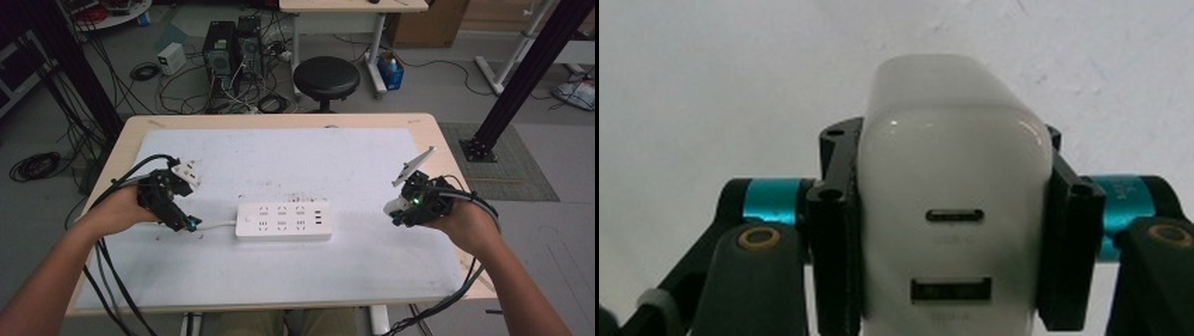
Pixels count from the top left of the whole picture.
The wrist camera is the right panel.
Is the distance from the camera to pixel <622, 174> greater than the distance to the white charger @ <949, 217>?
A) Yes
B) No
A)
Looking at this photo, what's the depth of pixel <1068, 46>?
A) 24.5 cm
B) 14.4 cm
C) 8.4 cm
A)
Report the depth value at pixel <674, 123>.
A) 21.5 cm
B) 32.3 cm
A)
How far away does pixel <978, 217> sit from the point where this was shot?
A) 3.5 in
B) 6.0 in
A)
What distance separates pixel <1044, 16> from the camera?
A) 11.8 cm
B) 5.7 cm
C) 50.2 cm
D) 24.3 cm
D)
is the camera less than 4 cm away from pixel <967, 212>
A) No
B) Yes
A)
